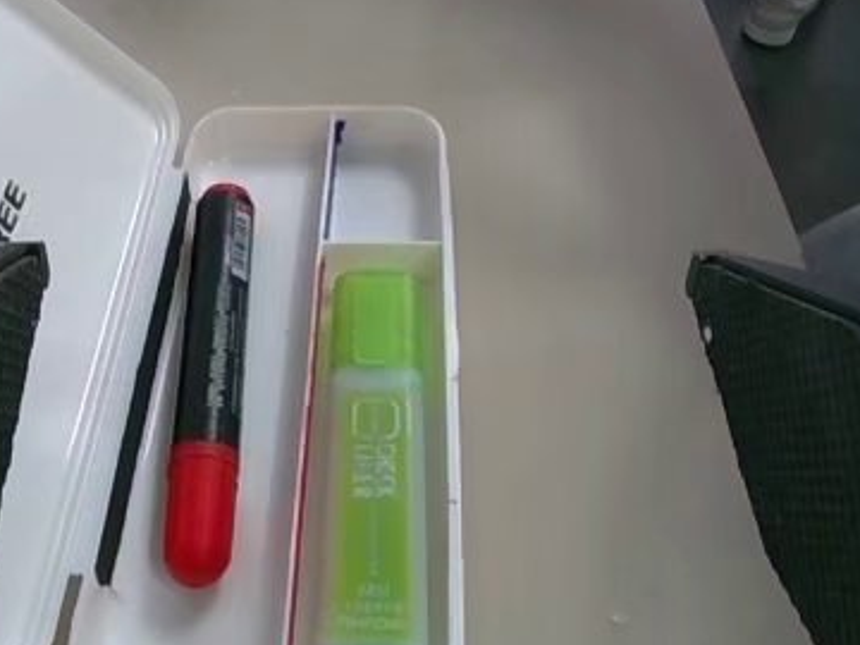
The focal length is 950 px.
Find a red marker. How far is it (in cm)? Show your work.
Pixel: (206, 385)
Opposite edges: (180, 383), (242, 387)
Size in pixels = sqrt((242 - 180)**2 + (387 - 383)**2) = 62 px
Actual size ~ 1.6 cm
Depth = focal length * actual size / size in pixels = 950 * 1.6 / 62 = 24.5 cm
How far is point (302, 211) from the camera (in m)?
0.301
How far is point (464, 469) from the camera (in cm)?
24.6
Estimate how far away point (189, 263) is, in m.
0.290
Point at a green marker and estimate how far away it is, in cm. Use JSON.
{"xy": [376, 502], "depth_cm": 22.9}
